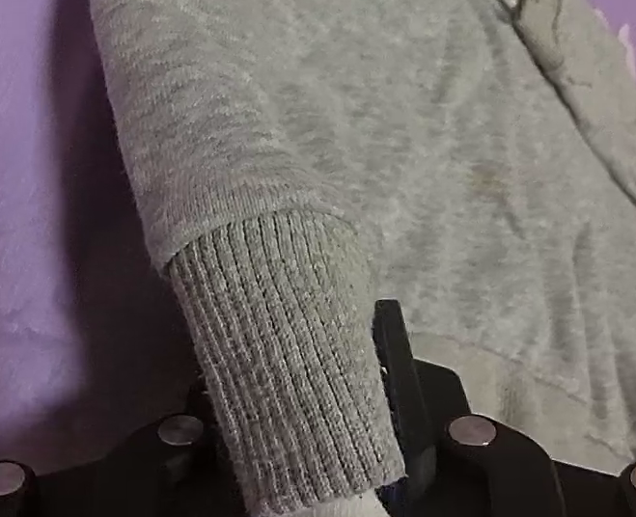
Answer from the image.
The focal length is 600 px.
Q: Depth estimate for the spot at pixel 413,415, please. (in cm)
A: about 8.6 cm
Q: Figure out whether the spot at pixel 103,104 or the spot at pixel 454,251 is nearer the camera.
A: the spot at pixel 103,104
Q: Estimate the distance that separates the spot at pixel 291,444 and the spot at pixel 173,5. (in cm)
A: about 8.4 cm
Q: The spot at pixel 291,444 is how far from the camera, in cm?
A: about 7.7 cm
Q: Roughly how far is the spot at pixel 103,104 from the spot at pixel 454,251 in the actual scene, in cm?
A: about 11.7 cm
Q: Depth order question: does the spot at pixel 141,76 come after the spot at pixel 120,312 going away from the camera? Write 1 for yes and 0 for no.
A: 0
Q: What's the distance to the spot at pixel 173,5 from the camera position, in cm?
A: about 10.8 cm
